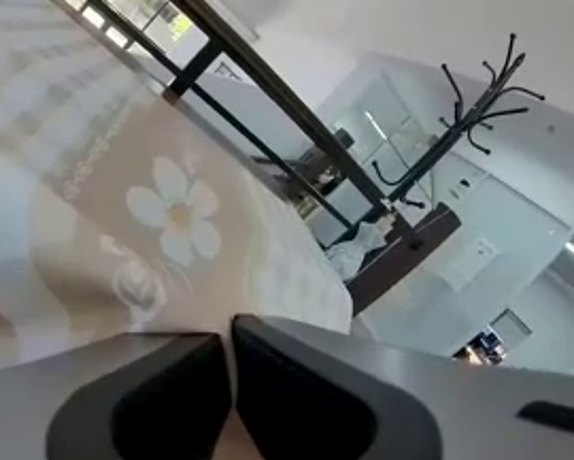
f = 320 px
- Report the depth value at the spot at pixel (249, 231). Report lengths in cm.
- around 55.2 centimetres
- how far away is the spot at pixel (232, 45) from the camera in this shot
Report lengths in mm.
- around 866 millimetres
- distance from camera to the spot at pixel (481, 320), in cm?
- around 322.7 centimetres
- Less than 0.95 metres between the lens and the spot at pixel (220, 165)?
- yes
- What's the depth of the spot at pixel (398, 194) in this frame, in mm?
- around 1071 millimetres
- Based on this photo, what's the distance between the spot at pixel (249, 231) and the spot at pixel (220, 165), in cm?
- around 21.8 centimetres
